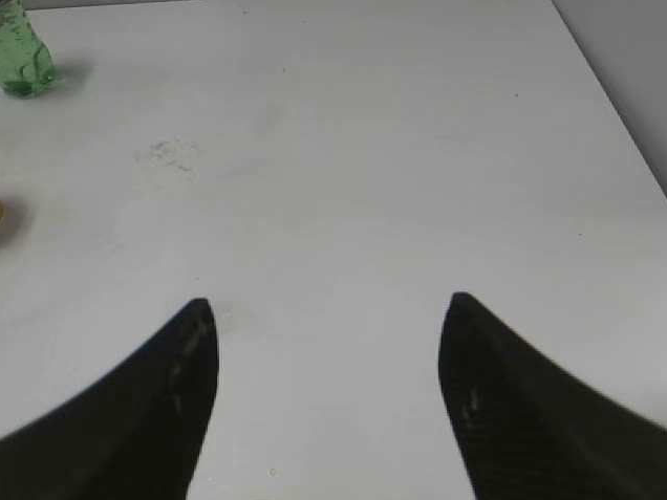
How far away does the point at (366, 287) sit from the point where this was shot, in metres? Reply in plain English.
From where the picture was taken, the point at (366, 287) is about 0.385 m away.

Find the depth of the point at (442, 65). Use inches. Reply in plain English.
The depth of the point at (442, 65) is 21.1 in.

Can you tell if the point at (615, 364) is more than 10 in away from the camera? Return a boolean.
True

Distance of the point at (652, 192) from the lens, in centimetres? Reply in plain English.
Measured from the camera, the point at (652, 192) is 42.9 cm away.

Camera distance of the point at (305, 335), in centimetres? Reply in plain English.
The range from the camera to the point at (305, 335) is 36.5 cm.

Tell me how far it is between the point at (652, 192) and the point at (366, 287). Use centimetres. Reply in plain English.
In the real scene, the point at (652, 192) and the point at (366, 287) are separated by 25.6 cm, point to point.

